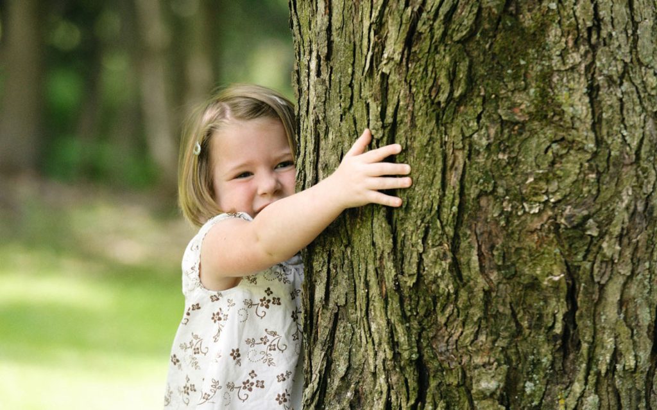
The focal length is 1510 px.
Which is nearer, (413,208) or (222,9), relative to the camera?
(413,208)

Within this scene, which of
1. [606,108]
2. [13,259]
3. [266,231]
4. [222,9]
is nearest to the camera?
[606,108]

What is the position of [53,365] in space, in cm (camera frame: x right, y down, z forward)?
(-248, 144, 1362)

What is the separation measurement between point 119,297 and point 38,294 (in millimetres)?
1056

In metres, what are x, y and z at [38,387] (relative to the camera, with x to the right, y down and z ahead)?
(-2.34, 1.46, 12.15)

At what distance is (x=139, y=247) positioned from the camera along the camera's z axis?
24766 mm

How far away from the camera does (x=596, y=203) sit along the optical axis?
3596 millimetres

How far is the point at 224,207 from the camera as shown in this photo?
536 centimetres

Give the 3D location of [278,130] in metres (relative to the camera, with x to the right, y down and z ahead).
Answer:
(-0.17, -0.26, 5.29)

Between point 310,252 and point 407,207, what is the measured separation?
0.70m

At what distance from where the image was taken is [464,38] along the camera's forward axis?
367cm

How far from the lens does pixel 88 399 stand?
39.3ft

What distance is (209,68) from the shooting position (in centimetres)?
2884

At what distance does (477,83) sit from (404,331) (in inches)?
29.0

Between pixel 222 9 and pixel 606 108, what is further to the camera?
pixel 222 9

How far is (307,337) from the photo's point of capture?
4.70 meters

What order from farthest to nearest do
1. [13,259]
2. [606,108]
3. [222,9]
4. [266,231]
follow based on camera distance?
[222,9]
[13,259]
[266,231]
[606,108]

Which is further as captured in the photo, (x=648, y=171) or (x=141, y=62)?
(x=141, y=62)

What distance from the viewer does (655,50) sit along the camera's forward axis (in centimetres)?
360

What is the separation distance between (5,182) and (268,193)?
2262cm

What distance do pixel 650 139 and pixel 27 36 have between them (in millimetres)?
27539

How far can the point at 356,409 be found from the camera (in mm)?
4320

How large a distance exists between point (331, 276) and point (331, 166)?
0.34m
